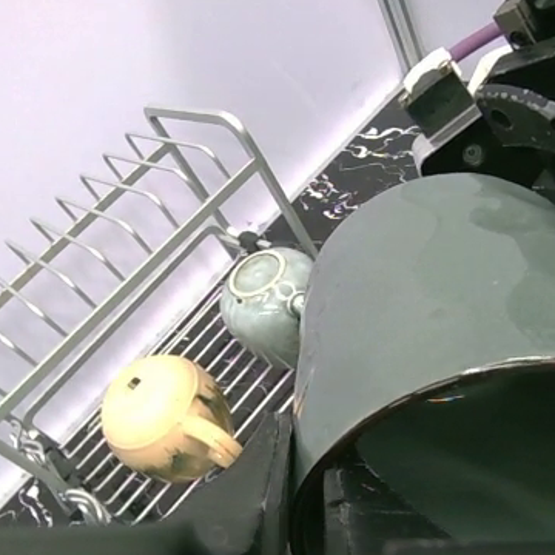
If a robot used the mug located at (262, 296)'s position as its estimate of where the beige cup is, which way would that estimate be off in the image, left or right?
Right.

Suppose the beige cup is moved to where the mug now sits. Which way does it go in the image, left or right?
Right.

